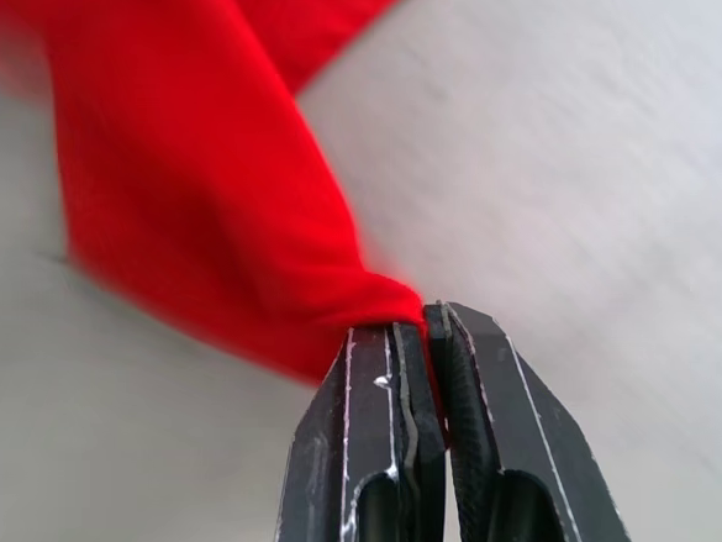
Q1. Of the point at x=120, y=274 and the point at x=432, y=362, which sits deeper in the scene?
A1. the point at x=120, y=274

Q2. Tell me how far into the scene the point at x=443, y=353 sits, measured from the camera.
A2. 8.0 cm

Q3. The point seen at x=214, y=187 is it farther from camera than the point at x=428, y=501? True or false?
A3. true

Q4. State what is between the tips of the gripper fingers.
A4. Red cloth

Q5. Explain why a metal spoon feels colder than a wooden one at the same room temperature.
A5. Metal conducts heat away from your hand faster than wood does.

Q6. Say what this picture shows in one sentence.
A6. A black, worn-looking gripper is pinching a piece of red fabric above a pale surface.

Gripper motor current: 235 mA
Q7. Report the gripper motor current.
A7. The gripper motor current is 235 mA.

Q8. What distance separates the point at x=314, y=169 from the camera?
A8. 9.8 cm

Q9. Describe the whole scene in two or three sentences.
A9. A close-up view shows two dark gripper fingers with scuffed, whitish edges coming in from the bottom of the frame. A bright red cloth is held between their tips and stretches toward the upper left. The background is a plain, pale grey surface, and parts of the picture are blurred.

